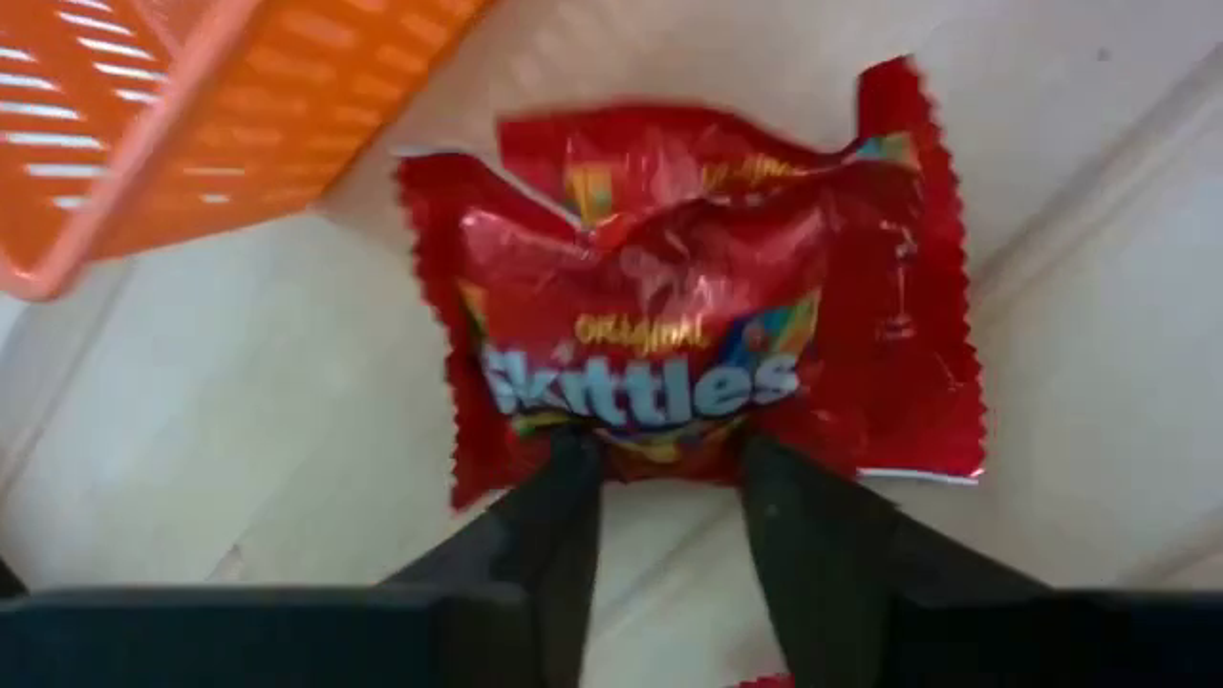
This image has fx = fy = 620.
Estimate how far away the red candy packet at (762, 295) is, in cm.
9.6
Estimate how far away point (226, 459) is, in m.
0.157
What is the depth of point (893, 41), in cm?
10.6
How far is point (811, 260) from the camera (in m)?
0.090
